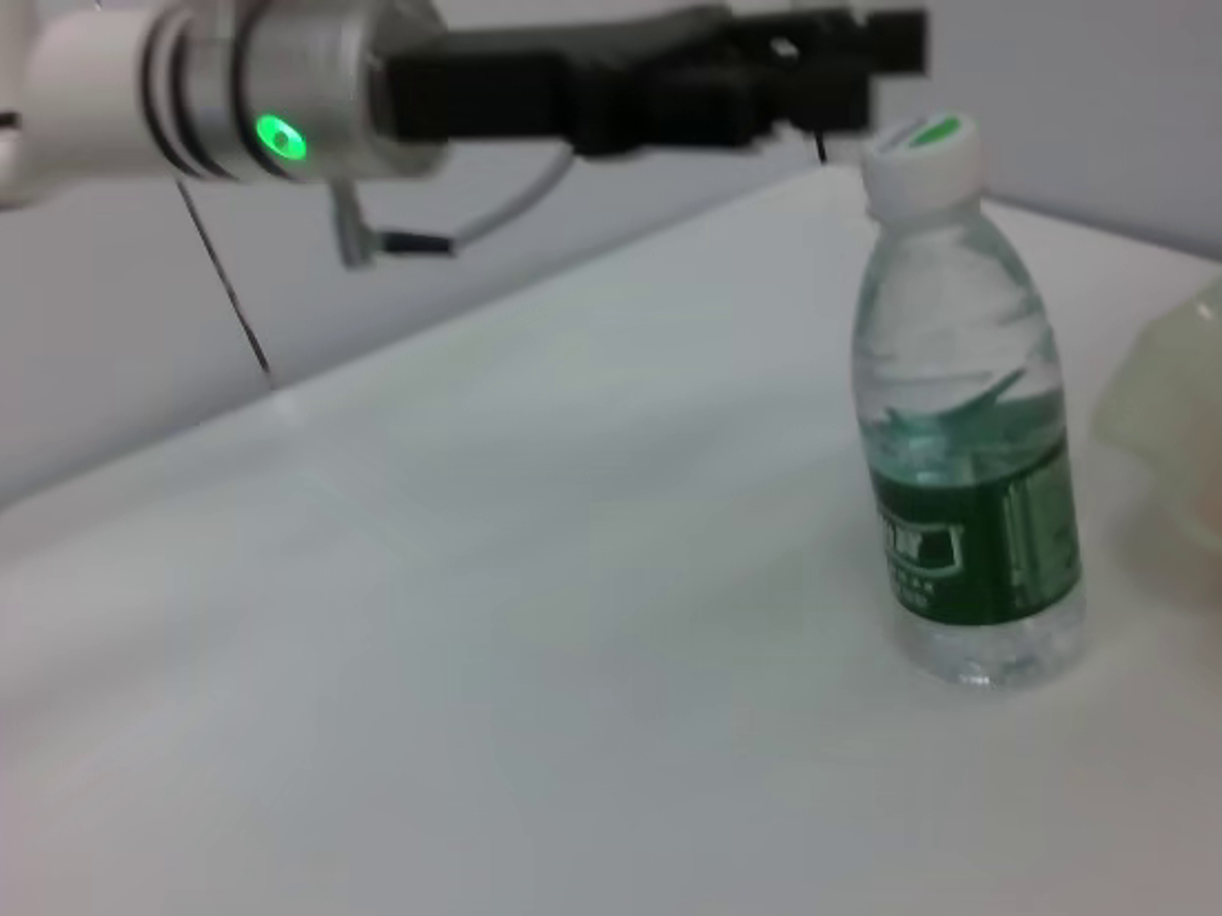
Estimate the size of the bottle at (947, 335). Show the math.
Real size: about 18.1 cm
Opposite edges: (906, 124), (1015, 684)
Size in pixels = sqrt((1015 - 906)^2 + (684 - 124)^2) = 571 px
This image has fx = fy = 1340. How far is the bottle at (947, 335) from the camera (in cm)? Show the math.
Distance from the camera = focal length * real size / size in pixels = 1340 * 18.1 / 571 = 42.5 cm
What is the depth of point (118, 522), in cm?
74.1
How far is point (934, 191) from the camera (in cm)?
36.1
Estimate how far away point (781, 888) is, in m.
0.390
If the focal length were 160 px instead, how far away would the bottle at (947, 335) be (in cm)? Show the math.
Distance from the camera = focal length * real size / size in pixels = 160 * 18.1 / 571 = 5.1 cm
